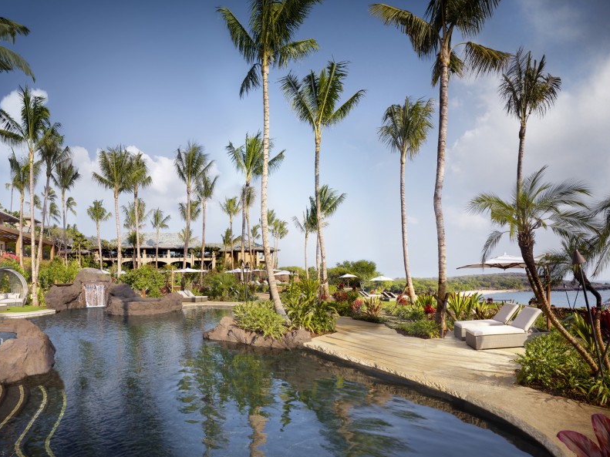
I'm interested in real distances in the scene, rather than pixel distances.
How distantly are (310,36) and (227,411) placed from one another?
14.1 meters

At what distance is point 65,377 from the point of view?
346 inches

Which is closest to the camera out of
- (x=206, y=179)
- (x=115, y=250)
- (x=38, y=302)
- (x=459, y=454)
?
(x=459, y=454)

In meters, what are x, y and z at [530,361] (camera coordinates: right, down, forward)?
(4.01, 2.38, 6.67)

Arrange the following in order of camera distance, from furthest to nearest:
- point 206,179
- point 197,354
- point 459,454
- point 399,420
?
point 206,179 > point 197,354 > point 399,420 > point 459,454

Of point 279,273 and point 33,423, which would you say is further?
point 279,273

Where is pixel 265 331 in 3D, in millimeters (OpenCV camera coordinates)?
(-1221, 3210, 11664)

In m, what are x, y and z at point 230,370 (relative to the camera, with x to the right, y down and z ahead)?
(-1.81, 3.47, 9.19)

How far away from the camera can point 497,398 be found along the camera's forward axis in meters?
6.10

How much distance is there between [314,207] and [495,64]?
23.7 m

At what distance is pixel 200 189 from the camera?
129 ft

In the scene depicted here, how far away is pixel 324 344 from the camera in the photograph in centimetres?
1073

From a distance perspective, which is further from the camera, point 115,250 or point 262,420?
point 115,250

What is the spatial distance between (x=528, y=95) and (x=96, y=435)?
69.2 feet

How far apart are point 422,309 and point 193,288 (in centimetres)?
2147

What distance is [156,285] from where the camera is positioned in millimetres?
28566

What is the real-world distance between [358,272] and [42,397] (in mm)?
35161

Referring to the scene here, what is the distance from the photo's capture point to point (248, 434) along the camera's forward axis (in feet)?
18.6

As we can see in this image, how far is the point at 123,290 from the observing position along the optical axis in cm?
2297

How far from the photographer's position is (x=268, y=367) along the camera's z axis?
9.38m

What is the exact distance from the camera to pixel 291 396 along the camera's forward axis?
289 inches

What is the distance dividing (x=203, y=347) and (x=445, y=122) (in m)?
10.7

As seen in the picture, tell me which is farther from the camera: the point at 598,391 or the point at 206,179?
the point at 206,179
